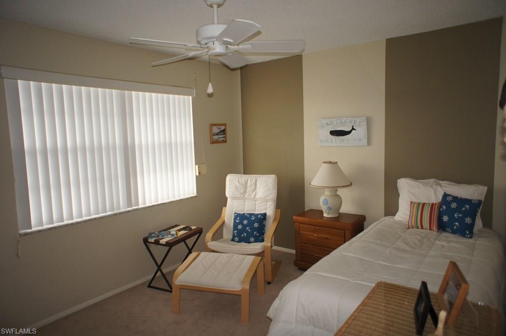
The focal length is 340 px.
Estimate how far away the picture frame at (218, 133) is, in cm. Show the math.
Edges: (218, 123), (218, 143)
Actual size ≈ 26.1 cm
Apparent size = 143 − 123 = 20 px
Distance = focal length × actual size ÷ apparent size = 340 × 26.1 ÷ 20 = 443.7 cm
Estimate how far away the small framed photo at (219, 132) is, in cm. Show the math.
Edges: (218, 123), (218, 143)
Actual size ≈ 26.2 cm
Apparent size = 143 − 123 = 20 px
Distance = focal length × actual size ÷ apparent size = 340 × 26.2 ÷ 20 = 445.4 cm
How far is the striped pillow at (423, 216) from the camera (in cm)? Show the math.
Edges: (408, 216), (438, 216)
Actual size ≈ 26.0 cm
Apparent size = 438 − 408 = 30 px
Distance = focal length × actual size ÷ apparent size = 340 × 26.0 ÷ 30 = 294.7 cm
